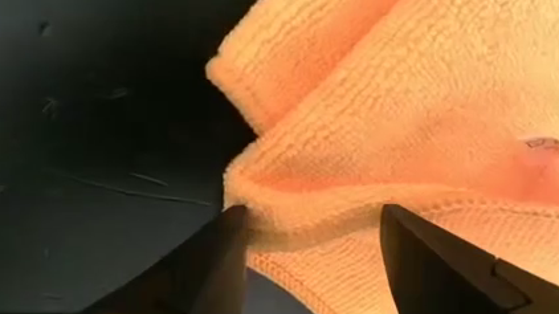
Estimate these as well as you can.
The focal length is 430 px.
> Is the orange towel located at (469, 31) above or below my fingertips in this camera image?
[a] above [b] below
a
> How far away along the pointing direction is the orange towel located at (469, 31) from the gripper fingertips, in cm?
1.8 cm
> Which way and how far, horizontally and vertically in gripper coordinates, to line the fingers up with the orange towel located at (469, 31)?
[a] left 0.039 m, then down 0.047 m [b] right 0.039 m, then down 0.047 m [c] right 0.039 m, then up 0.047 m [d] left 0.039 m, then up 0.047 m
c
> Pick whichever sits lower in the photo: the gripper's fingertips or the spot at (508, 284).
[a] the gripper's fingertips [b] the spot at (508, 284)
b
